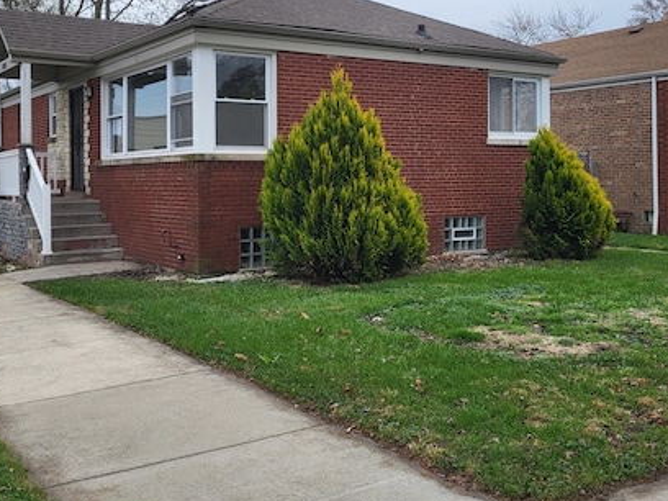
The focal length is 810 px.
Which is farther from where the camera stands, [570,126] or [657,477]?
[570,126]

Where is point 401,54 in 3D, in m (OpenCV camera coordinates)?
(1.10, -3.18, 13.01)

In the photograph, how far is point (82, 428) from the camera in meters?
5.20

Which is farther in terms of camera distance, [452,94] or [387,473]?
[452,94]

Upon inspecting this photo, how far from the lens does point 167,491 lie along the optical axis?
4202 millimetres

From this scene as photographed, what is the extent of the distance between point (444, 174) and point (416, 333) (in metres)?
6.88

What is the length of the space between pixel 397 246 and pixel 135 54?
5.48m

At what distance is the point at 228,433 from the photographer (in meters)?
5.08

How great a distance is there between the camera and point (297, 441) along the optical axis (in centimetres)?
494

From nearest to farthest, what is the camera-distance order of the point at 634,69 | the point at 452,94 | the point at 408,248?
the point at 408,248, the point at 452,94, the point at 634,69

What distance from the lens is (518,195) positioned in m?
14.8

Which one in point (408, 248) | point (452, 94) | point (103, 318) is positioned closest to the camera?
point (103, 318)

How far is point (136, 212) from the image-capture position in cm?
1311

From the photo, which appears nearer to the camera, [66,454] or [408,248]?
[66,454]

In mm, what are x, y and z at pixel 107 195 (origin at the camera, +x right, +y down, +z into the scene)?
(-4021, -974, 14248)

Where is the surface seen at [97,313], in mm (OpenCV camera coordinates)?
(-2595, 687, 8896)

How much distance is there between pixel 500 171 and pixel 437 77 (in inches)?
84.3

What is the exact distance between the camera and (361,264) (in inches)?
410

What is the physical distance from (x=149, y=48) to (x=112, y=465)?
352 inches

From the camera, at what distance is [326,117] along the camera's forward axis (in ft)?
34.3

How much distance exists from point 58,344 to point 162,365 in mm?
1416

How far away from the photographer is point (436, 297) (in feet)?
30.0

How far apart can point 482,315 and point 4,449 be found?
4.75 metres
